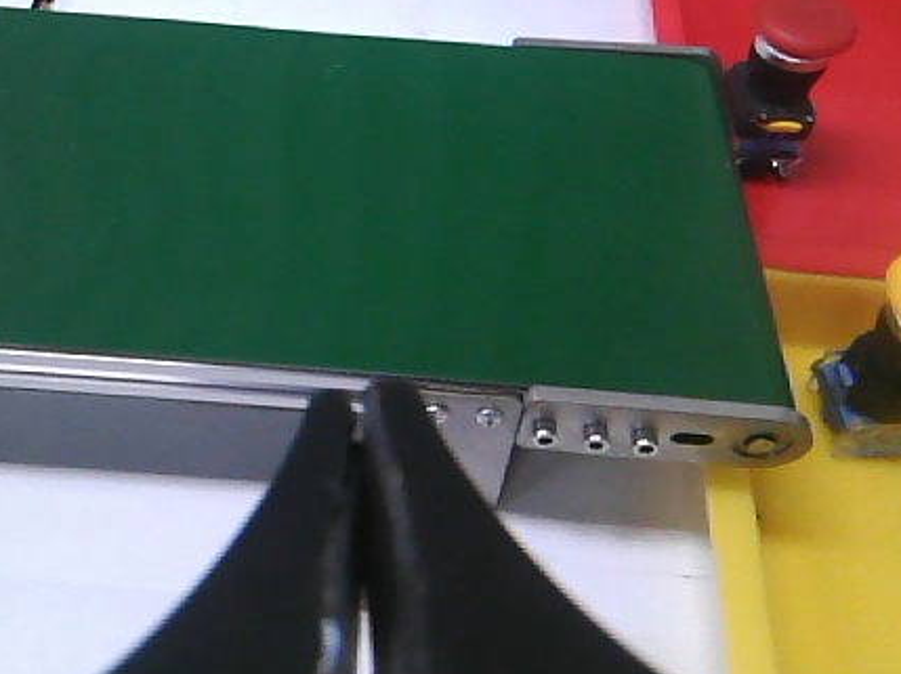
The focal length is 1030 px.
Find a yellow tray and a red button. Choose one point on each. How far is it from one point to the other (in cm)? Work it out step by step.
Yellow tray: pixel (878, 576), depth ≈ 32.8 cm
Red button: pixel (805, 22), depth ≈ 39.3 cm
Gap across the image ≈ 18.5 cm
Depth gap = 39.3 − 32.8 = 6.5 cm
Distance = √(gap across the image² + depth gap²) = √(18.5² + 6.5²) = 19.6 cm
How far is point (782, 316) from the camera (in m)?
0.383
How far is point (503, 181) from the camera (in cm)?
34.5
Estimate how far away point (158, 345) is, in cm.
29.9
